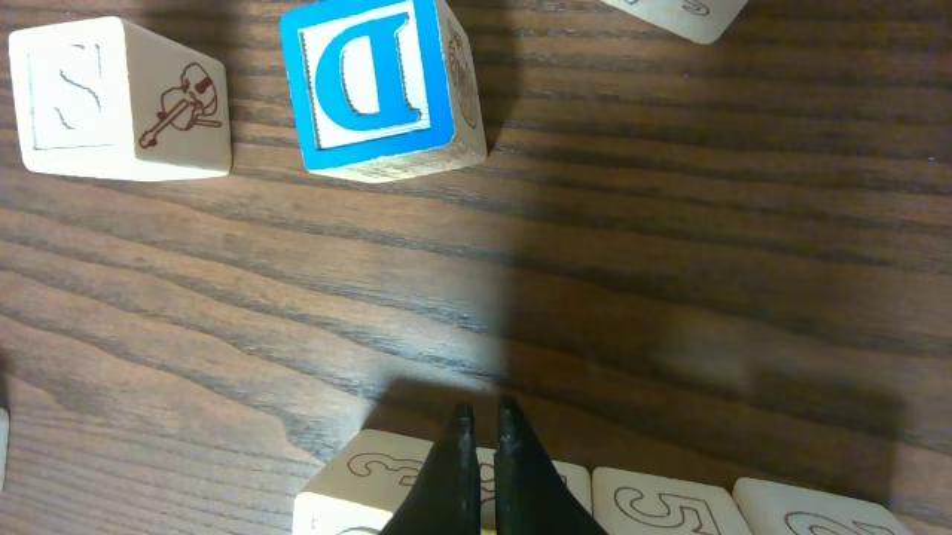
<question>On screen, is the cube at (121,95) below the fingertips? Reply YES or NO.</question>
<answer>NO</answer>
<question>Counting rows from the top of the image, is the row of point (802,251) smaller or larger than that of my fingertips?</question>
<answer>smaller</answer>
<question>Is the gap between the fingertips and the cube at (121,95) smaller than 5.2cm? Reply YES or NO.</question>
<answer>NO</answer>
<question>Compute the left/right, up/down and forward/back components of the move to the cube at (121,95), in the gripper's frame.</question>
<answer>7.2cm left, 6.2cm up and 3.1cm forward</answer>
